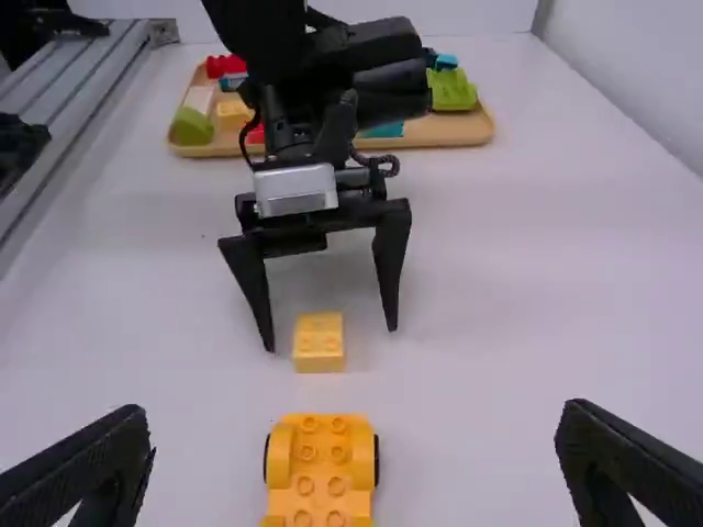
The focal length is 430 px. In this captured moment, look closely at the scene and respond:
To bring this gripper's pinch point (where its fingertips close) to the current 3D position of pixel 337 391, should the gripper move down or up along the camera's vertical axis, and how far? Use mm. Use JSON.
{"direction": "down", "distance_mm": 44}

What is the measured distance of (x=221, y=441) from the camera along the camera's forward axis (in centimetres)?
25.4

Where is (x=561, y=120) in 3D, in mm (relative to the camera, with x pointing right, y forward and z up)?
(263, 539, 187)

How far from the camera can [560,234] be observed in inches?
15.18

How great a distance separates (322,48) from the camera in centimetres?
28.1

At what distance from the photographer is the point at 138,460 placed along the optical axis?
0.296ft

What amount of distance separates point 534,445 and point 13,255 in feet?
1.400

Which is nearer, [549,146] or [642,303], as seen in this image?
[642,303]

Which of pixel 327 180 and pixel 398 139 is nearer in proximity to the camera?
pixel 327 180

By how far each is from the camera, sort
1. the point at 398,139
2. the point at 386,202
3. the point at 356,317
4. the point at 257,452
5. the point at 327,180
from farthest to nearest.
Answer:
the point at 398,139 → the point at 356,317 → the point at 386,202 → the point at 257,452 → the point at 327,180

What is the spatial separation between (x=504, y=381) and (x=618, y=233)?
207 mm

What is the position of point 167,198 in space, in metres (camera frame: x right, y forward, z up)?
(-0.182, 0.421, 0.069)

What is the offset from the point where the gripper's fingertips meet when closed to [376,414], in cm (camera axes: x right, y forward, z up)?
(1.4, 17.1, -5.5)

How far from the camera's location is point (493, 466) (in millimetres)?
244

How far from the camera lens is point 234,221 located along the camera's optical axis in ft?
1.302

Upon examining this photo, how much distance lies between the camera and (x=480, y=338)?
30.5cm

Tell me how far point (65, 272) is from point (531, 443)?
0.368 meters

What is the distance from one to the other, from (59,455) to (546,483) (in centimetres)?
24.6

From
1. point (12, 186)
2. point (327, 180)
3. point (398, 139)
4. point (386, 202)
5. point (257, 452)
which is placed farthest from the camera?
point (398, 139)

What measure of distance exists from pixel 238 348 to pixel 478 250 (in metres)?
0.211

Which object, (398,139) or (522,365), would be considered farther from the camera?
(398,139)

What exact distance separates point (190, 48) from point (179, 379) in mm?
638

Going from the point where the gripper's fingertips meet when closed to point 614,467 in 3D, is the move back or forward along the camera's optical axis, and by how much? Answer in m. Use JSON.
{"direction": "back", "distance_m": 0.020}

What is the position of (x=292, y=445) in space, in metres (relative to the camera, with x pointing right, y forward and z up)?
(-0.031, 0.224, -0.092)

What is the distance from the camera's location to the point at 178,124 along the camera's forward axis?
0.464 metres

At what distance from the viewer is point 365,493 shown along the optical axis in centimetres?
21.4

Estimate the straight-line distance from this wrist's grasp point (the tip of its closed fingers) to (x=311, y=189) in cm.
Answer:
14.9
